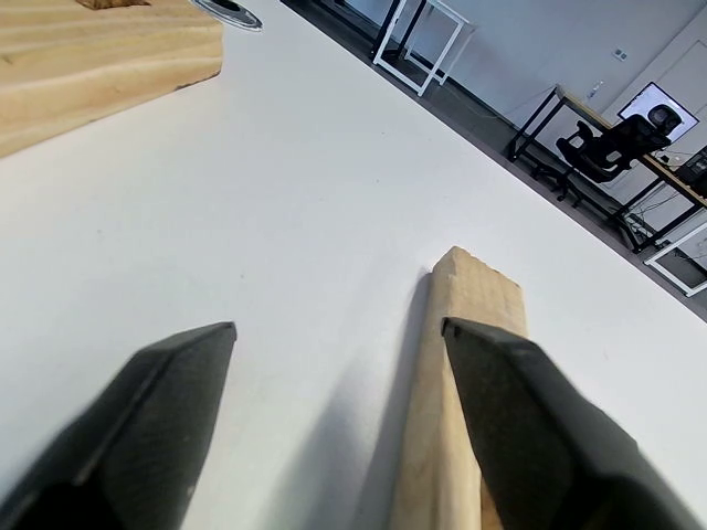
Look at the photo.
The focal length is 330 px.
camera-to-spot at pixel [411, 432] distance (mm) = 125
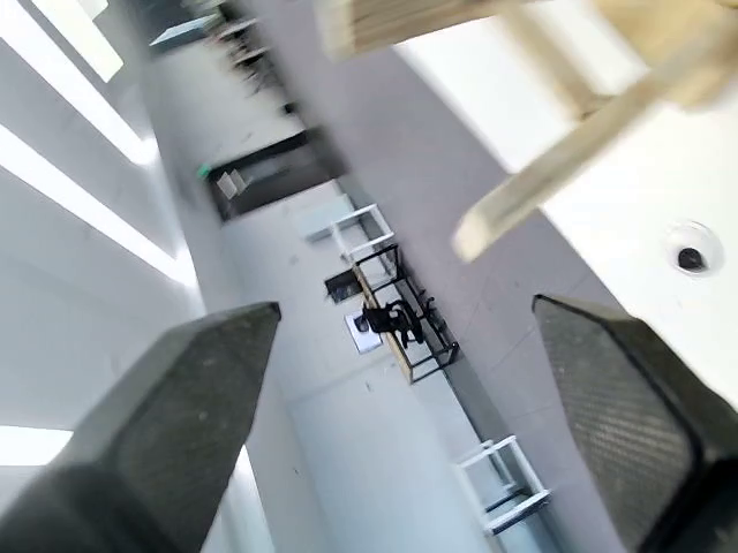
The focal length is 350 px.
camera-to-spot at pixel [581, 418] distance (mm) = 74
